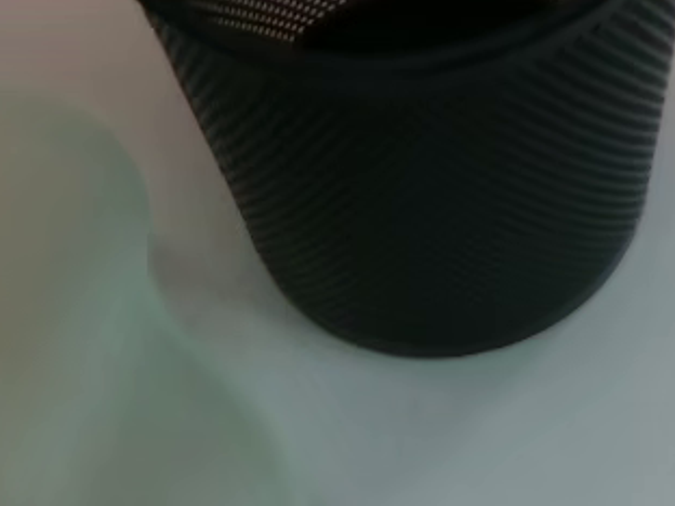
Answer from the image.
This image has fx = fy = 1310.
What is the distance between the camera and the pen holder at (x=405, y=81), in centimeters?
15.7

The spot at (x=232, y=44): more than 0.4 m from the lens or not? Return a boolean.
false

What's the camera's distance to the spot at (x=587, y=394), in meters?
0.241

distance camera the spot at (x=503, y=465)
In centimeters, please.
23.7

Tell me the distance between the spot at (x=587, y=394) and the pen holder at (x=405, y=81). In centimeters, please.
10.3

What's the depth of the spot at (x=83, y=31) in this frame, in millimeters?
290

